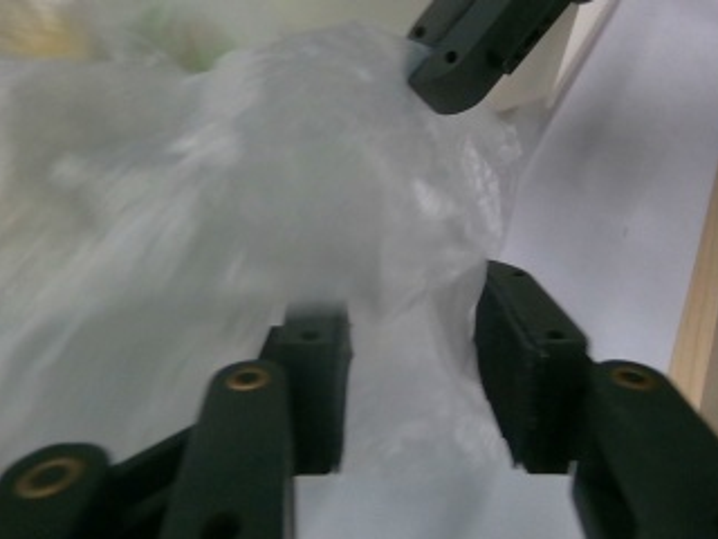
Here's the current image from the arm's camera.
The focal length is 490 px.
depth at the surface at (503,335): 8.3cm
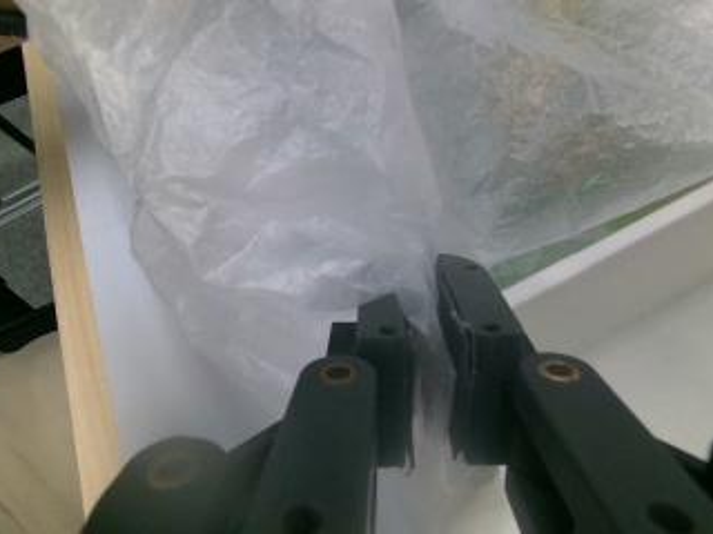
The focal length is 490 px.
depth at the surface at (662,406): 16.6cm
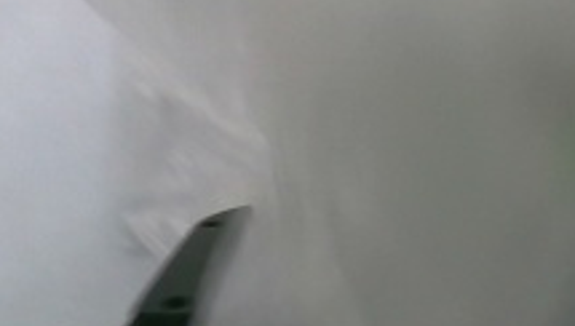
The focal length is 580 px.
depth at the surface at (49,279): 15.2cm
